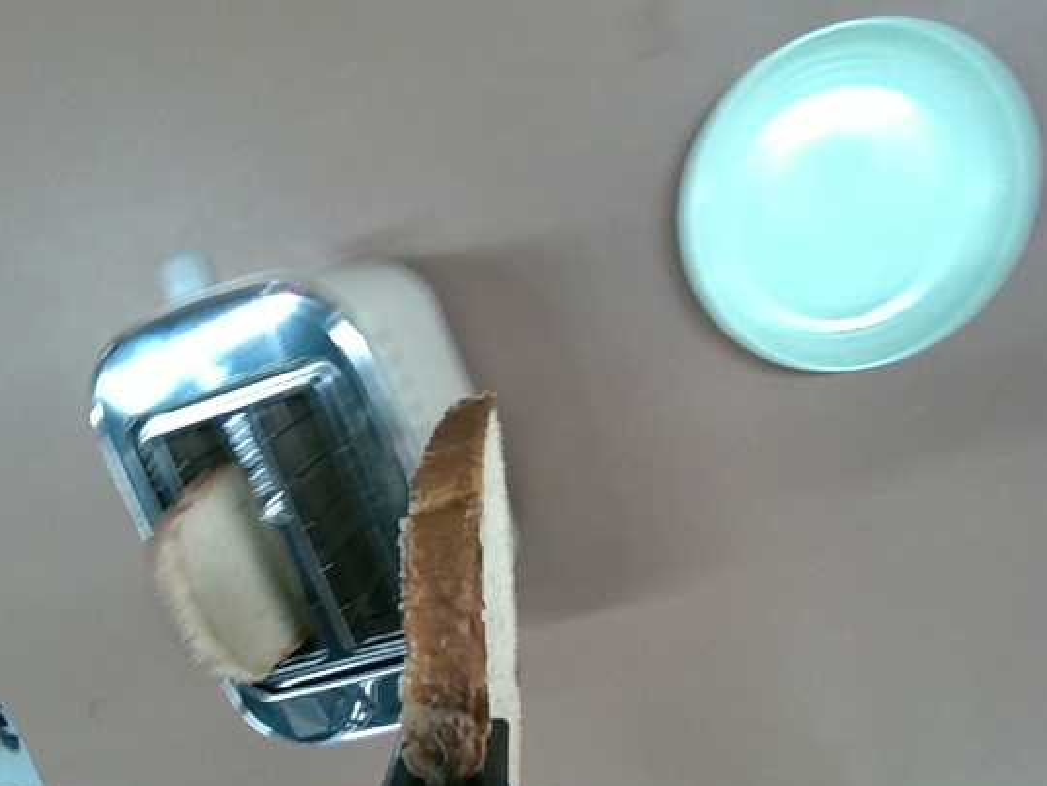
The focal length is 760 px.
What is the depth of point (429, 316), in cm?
48.4
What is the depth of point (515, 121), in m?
0.477
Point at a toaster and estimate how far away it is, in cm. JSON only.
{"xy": [316, 381], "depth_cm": 35.5}
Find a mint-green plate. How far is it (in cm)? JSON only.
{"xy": [858, 196], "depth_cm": 46.2}
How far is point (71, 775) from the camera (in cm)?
68.9
